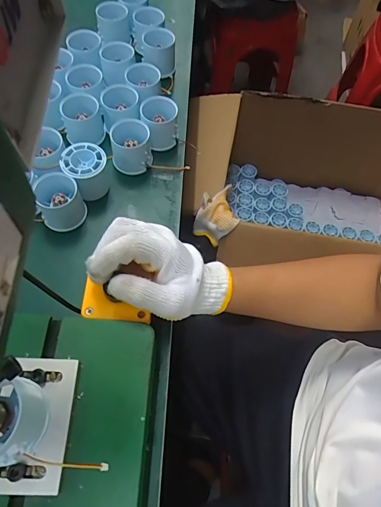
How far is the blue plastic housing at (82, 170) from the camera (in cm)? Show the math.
Endpoints: (85, 142), (85, 201)
True size ≈ 7.5 cm
Apparent size = 201 − 142 = 59 px
Focal length ≈ 360 px
Distance = focal length × true size / apparent size = 360 × 7.5 / 59 = 45.8 cm
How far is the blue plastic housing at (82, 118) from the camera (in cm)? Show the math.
Endpoints: (82, 92), (82, 142)
True size ≈ 7.0 cm
Apparent size = 142 − 92 = 50 px
Distance = focal length × true size / apparent size = 360 × 7.0 / 50 = 50.4 cm
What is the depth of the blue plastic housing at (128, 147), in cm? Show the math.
Endpoints: (130, 118), (130, 175)
True size ≈ 7.7 cm
Apparent size = 175 − 118 = 57 px
Distance = focal length × true size / apparent size = 360 × 7.7 / 57 = 48.6 cm
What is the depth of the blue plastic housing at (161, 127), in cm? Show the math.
Endpoints: (158, 95), (158, 151)
True size ≈ 7.9 cm
Apparent size = 151 − 95 = 56 px
Distance = focal length × true size / apparent size = 360 × 7.9 / 56 = 50.8 cm
